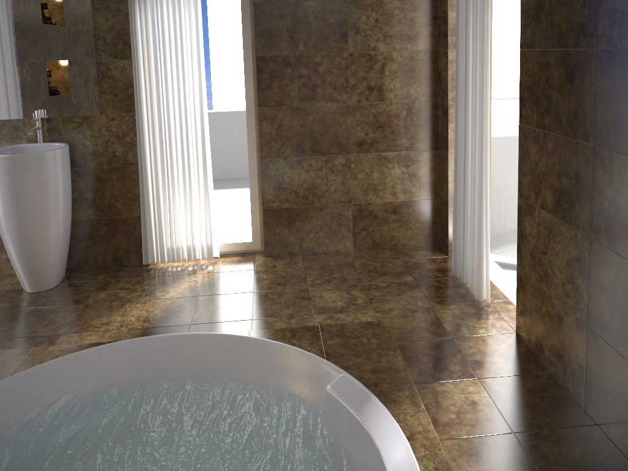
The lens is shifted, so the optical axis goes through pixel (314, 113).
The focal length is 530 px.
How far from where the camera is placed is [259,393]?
216 cm

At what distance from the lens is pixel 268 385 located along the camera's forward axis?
2.21m

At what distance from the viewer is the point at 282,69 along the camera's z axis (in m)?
3.62

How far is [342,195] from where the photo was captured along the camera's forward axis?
12.3 feet

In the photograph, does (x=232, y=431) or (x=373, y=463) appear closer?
(x=373, y=463)

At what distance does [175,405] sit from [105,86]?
83.8 inches

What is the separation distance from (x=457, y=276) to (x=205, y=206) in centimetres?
171

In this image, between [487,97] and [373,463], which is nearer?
[373,463]

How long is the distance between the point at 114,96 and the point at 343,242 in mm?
1879

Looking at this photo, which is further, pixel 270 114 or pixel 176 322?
pixel 270 114

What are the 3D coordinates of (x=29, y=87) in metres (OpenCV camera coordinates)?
(-1.86, -0.17, 3.48)

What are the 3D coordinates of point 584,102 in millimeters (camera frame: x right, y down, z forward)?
(1031, -44, 2022)

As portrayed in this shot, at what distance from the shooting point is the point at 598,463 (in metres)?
1.84

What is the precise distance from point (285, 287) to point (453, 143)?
1.45 meters

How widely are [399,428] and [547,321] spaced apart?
3.24 ft

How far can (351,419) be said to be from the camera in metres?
1.84

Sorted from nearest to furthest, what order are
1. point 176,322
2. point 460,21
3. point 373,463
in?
point 373,463 < point 176,322 < point 460,21

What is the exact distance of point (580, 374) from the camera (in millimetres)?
2125

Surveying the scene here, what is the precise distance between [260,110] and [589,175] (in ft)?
7.12

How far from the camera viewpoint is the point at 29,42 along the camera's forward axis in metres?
3.44

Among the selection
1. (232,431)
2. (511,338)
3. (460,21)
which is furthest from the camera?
(460,21)

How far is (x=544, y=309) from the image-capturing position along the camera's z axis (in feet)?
7.84

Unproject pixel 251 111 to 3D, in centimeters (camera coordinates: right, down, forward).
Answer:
(-44, -2, 374)
